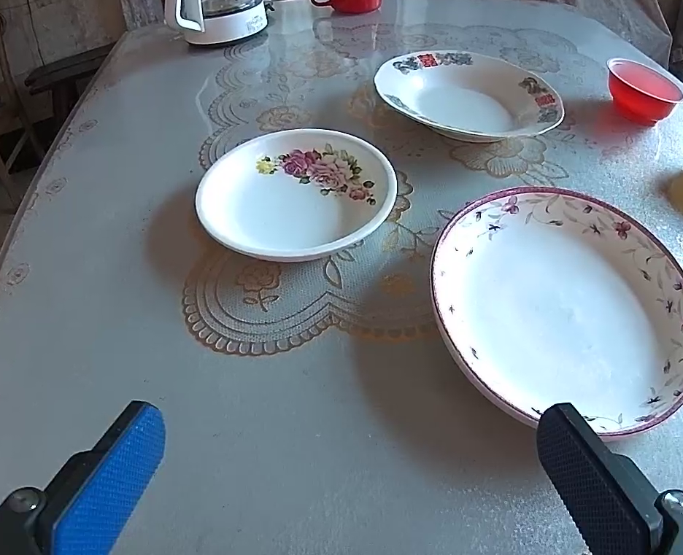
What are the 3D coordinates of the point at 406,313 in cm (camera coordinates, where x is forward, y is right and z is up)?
(28.8, 4.2, -2.3)

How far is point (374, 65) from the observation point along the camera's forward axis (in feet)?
1.732

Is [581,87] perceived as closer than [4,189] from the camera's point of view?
Yes

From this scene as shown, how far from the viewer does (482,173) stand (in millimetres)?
381

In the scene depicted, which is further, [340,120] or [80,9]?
[80,9]

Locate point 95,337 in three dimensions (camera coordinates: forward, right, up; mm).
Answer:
(280, -173, -42)

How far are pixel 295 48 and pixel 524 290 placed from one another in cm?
47.6

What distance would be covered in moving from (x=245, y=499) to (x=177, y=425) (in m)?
0.061

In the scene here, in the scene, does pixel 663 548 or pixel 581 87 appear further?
pixel 581 87

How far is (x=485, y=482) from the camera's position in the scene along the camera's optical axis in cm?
21.5

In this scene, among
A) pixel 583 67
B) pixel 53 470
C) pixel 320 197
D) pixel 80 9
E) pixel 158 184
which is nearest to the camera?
pixel 53 470

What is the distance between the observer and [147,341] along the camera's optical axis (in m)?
0.278

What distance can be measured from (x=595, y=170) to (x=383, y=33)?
39.0cm

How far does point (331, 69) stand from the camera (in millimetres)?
522

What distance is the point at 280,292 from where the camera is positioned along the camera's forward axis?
301 millimetres

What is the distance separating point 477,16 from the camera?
0.679 m

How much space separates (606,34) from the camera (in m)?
0.678

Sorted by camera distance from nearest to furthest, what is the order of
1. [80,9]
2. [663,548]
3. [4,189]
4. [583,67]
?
[663,548] → [583,67] → [80,9] → [4,189]

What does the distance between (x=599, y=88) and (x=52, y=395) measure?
27.50 inches

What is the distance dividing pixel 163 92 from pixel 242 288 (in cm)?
35.6

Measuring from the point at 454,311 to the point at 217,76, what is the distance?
0.442 metres

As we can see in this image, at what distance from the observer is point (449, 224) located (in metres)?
0.297

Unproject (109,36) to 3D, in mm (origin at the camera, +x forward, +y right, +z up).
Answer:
(1607, -1050, 1079)
